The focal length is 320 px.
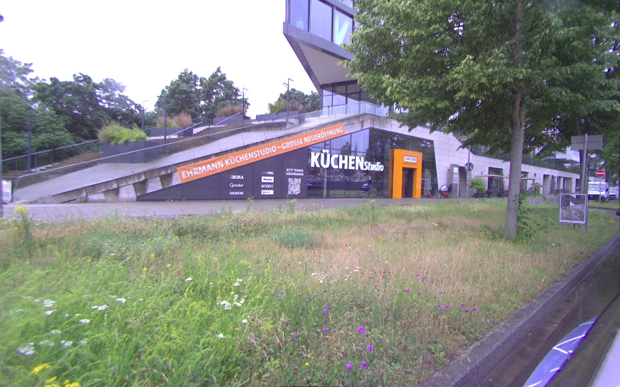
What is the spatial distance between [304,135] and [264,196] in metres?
4.80

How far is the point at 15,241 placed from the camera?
4645 mm

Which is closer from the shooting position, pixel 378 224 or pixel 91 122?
pixel 378 224

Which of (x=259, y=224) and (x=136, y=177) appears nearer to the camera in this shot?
(x=259, y=224)

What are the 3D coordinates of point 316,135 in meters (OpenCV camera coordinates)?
(0.70, -3.47, 21.42)

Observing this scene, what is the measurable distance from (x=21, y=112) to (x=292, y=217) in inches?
1453

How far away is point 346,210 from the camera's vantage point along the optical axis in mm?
11154

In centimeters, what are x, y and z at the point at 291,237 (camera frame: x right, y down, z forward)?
(-29, 89, 625)

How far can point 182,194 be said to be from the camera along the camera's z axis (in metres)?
16.3

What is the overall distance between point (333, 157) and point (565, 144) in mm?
12879

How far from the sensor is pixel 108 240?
16.2 ft

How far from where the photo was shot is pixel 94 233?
5004mm

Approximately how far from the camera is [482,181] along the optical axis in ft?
119

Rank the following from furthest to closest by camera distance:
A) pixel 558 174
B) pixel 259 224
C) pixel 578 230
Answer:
pixel 558 174 > pixel 578 230 > pixel 259 224

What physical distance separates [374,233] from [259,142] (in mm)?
12394

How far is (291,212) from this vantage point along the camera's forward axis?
1134cm

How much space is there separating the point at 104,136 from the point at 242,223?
15.6 meters

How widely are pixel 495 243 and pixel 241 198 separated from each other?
14.1 meters

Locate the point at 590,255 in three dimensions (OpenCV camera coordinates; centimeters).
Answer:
(591, 131, 667)

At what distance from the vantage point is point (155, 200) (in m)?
15.5

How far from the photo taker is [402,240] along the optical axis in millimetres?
6725

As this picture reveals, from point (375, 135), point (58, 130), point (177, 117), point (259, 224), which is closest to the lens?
point (259, 224)

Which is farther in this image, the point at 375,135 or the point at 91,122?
the point at 375,135
